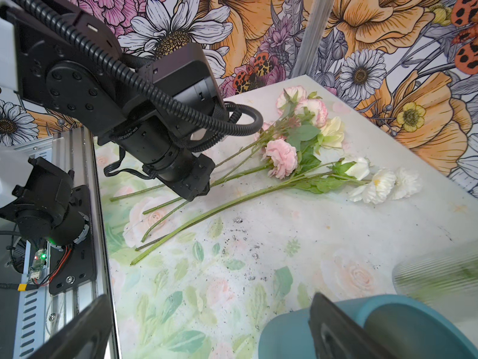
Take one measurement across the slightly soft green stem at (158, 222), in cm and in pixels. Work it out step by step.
True size ≈ 9.7 cm
Endpoints: (142, 238), (181, 203)
Size in pixels = √((181 − 142)² + (238 − 203)²) = 52 px
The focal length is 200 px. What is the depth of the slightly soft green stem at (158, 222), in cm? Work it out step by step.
Depth = focal length × true size ÷ size in pixels = 200 × 9.7 ÷ 52 = 37.3 cm
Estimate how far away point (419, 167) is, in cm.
45.4
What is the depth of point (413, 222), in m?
0.38
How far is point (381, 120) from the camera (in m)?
0.55
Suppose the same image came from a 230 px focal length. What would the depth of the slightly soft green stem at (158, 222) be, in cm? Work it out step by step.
Depth = focal length × true size ÷ size in pixels = 230 × 9.7 ÷ 52 = 42.9 cm
